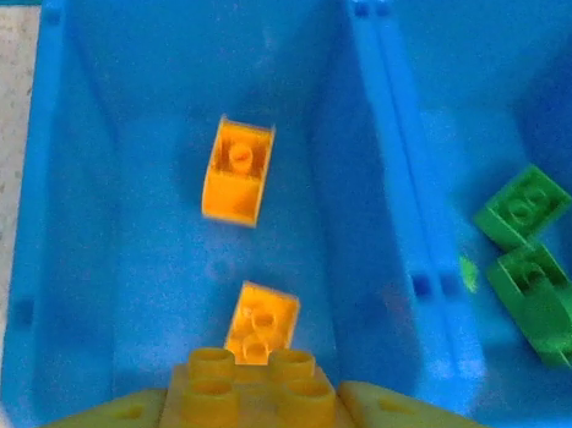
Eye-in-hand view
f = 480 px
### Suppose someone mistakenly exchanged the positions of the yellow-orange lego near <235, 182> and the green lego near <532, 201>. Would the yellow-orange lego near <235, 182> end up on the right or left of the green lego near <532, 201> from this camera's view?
Right

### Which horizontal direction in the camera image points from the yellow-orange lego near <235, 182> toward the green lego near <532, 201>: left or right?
Right

